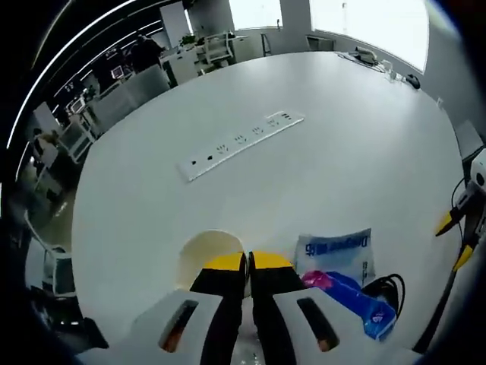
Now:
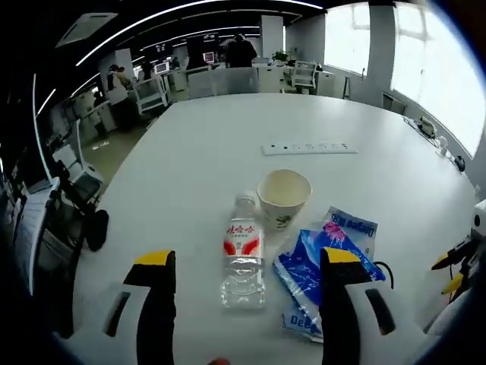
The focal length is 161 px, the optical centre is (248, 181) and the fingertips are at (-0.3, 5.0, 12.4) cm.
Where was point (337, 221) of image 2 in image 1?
[316, 251]
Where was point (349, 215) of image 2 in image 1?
[330, 238]
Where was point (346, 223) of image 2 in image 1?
[329, 248]
